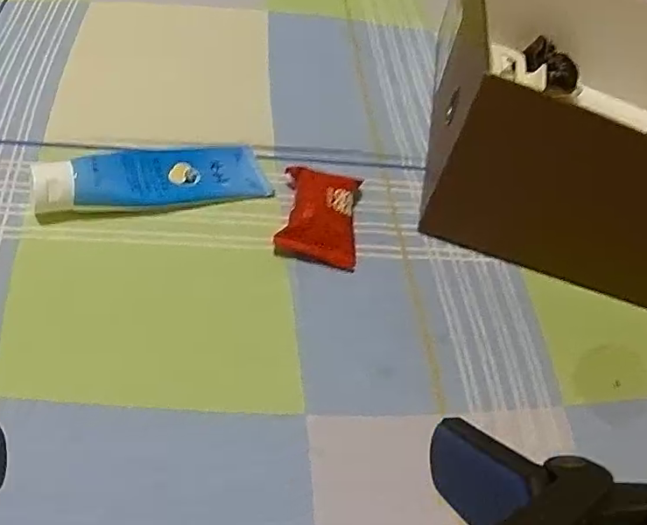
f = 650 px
Which is closest to the camera between the brown box near (x=632, y=241) and pixel (x=86, y=64)? Tell me briefly. The brown box near (x=632, y=241) is in front.
The red packet near (x=321, y=218) and the brown box near (x=632, y=241): distance? Tell me briefly. roughly 18.5 cm
Is pixel (x=460, y=194) nearer the camera than pixel (x=305, y=390) is? no
How far back from the lens is the red packet near (x=321, y=218)? Tell me briefly. I'd say 35.8 cm.
Can you tell me which is farther away, pixel (x=427, y=98) or the blue tube near (x=151, y=180)? Tell me briefly. Farther: pixel (x=427, y=98)
